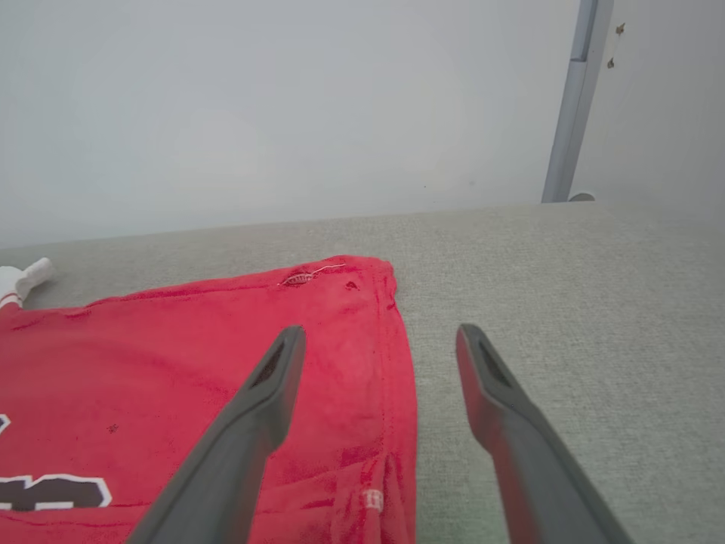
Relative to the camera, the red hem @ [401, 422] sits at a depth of 18 cm.
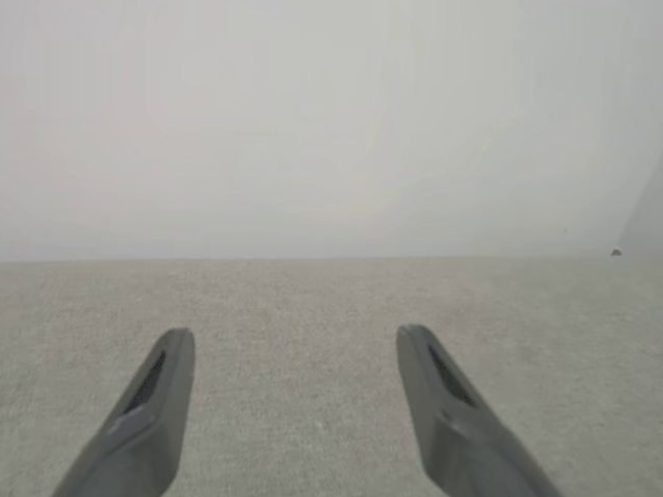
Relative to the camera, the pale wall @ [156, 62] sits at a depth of 43 cm.
